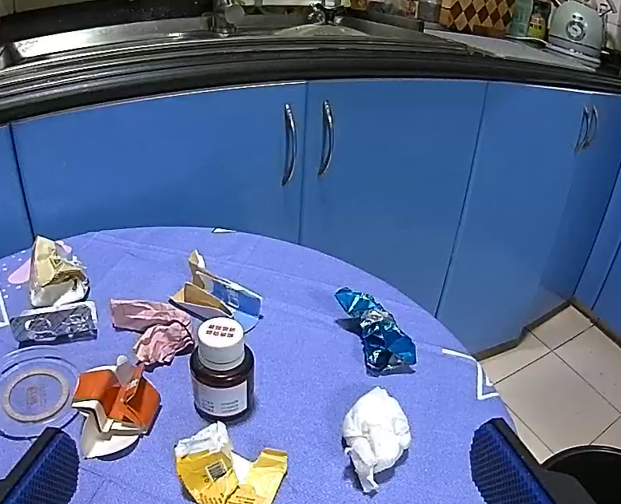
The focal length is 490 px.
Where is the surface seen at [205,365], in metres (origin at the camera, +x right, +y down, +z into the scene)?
(-0.068, 0.073, 0.307)

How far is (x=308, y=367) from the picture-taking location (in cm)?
38.3

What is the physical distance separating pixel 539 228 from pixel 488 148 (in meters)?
0.336

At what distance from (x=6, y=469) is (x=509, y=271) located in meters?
1.102

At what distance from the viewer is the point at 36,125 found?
0.470 meters

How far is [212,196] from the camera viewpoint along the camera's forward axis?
2.072ft

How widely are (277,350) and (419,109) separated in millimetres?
504

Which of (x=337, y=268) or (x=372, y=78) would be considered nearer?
(x=337, y=268)

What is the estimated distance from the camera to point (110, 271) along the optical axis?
0.468 metres

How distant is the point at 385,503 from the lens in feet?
0.919

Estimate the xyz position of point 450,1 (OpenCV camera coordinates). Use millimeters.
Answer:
(368, -647, 1118)

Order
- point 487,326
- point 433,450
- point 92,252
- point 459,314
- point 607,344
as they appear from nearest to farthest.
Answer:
point 433,450 < point 92,252 < point 459,314 < point 487,326 < point 607,344

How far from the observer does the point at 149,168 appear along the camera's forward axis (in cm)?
56.6

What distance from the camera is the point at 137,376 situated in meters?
0.309

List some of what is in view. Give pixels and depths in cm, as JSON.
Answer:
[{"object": "blue foil wrapper", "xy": [373, 333], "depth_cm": 39.5}, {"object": "yellow wrapper", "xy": [231, 477], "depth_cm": 27.1}, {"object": "orange carton scrap", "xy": [115, 401], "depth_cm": 30.1}, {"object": "silver blister pack", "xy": [55, 323], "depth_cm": 36.3}, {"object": "white crumpled tissue", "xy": [373, 437], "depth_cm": 29.2}]

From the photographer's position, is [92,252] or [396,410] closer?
[396,410]

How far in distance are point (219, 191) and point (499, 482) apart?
1.896ft

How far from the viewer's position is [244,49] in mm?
588
